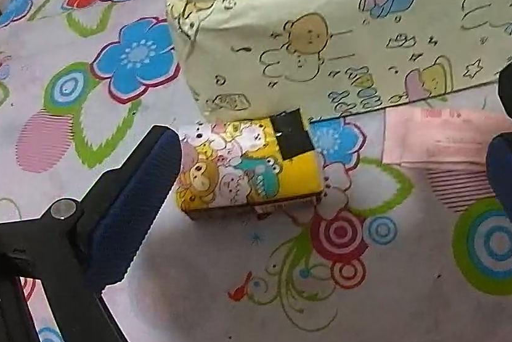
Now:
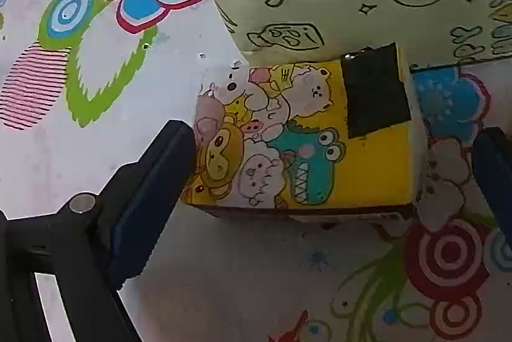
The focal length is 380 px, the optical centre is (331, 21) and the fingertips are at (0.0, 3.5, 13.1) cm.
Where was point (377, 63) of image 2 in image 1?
[291, 120]
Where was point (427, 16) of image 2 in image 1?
[310, 87]
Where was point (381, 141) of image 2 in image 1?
[302, 161]
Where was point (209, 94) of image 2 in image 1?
[184, 141]
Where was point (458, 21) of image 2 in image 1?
[330, 89]
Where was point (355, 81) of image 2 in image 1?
[280, 131]
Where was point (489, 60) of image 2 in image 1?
[363, 112]
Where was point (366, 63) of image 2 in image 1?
[285, 120]
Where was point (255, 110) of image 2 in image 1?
[218, 150]
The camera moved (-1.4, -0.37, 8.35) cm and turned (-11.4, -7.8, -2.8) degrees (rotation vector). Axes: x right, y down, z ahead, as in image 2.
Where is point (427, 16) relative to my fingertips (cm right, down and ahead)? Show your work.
Match in image 1: (310, 87)
Lens distortion: small
With the camera's turn undone = (310, 87) rotated by (11.4, 7.8, 2.8) degrees = (361, 11)
Disparity in x = 361 - 427 = -66 px
Pixels from centre = 361 - 331 = 30 px
Depth = (focal length * move right - pixels from centre * move ahead) / disparity = (380 * (-1.4) - 30 * 8.35) / (-66) = (-532 - 250.5) / (-66) = -782.5 / (-66) = 11.9 cm
Right of the camera = (x - centre x) * depth / focal length = (427 - 331) * 11.9 / 380 = 3.0 cm
Down from the camera = (y - centre y) * depth / focal length = (16 - 21) * 11.9 / 380 = -0.2 cm
Offset = (right, down, depth) - fingertips = (3.0, -0.2, 11.9) - (0.0, 3.5, 13.1) = (3.0, -3.7, -1.2) cm
Between the fingers? no
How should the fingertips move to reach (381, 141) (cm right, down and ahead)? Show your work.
Match in image 1: (302, 161)
Lens distortion: too large to triangulate
Estimated depth ≈ 10.1 cm
Right of the camera = (x - centre x) * depth / focal length = (381 - 331) * 10.1 / 380 = 1.3 cm
Down from the camera = (y - centre y) * depth / focal length = (141 - 21) * 10.1 / 380 = 3.2 cm
Offset = (right, down, depth) - fingertips = (1.3, 3.2, 10.1) - (0.0, 3.5, 13.1) = (1.3, -0.3, -3.0) cm
Between the fingers? maybe
